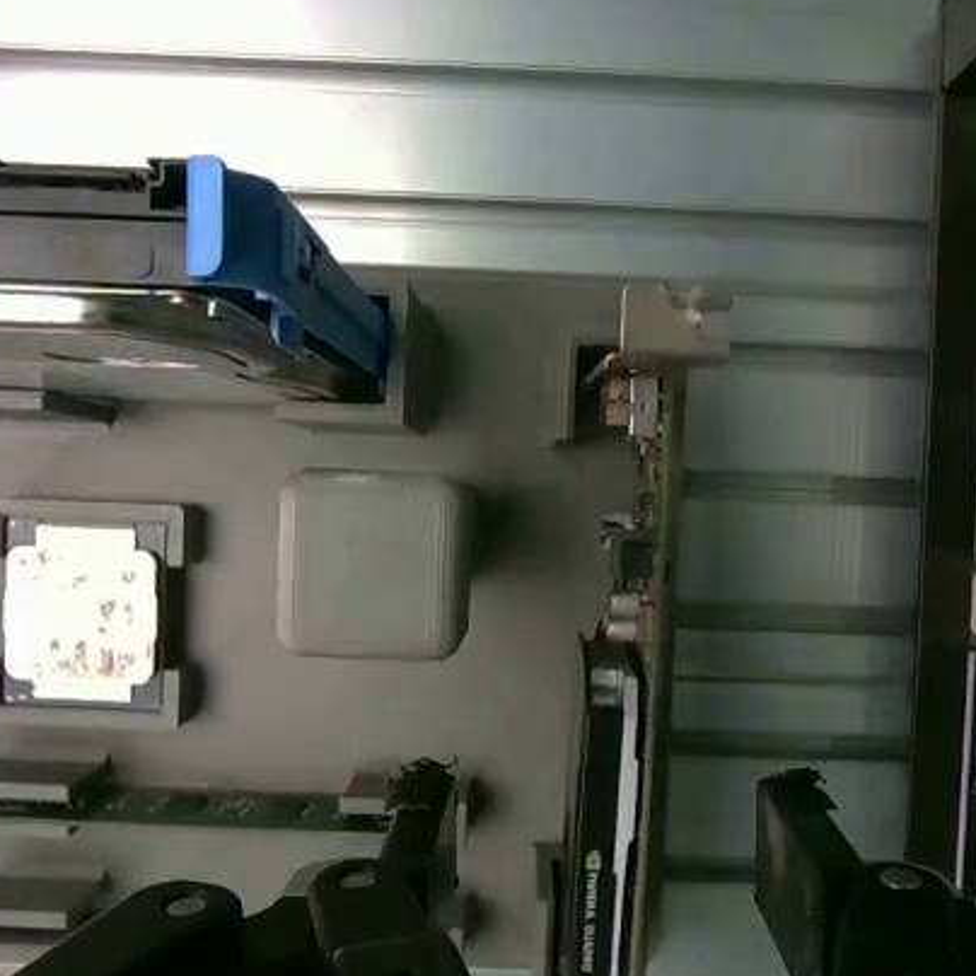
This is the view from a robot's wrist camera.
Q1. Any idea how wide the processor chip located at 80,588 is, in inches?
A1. roughly 1.7 in

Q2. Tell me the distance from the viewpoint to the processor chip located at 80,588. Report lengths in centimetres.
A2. roughly 26.7 cm

